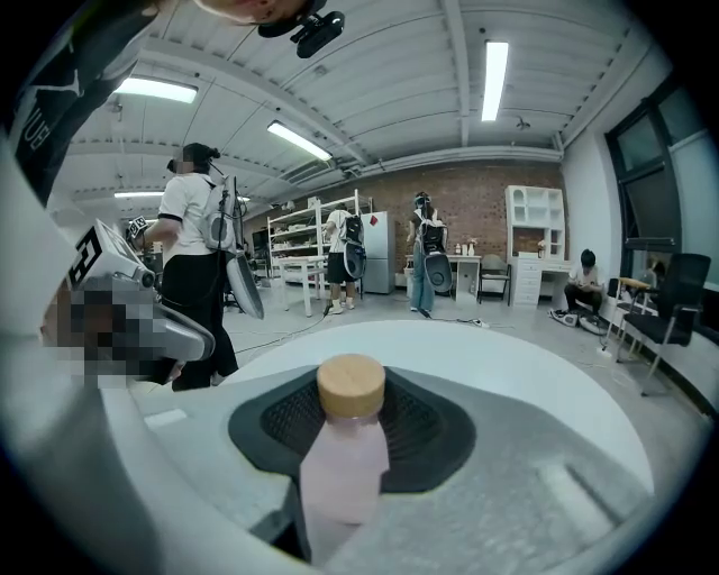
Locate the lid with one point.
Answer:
[353, 386]

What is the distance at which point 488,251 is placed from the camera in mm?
2562

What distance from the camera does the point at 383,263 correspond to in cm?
299.3

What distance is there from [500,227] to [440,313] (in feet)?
6.57

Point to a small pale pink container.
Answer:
(343, 461)

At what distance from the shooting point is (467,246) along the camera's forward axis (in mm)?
2728

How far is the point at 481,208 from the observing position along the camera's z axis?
2484mm

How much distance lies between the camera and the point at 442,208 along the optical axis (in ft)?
9.29

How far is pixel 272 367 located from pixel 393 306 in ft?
7.83

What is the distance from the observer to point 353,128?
7.245ft

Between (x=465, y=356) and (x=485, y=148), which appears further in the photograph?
(x=485, y=148)

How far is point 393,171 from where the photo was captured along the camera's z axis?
3.11 m

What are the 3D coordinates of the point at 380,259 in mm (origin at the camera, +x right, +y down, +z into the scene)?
(429, -428, 3013)

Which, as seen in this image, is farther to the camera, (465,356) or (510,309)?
(510,309)

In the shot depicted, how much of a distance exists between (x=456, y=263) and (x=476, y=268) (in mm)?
415

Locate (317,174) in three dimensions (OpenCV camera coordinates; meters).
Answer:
(-0.864, -2.428, 3.359)

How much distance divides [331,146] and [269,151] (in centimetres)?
121.5

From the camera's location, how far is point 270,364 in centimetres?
23.9

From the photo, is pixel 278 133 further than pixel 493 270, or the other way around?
pixel 493 270
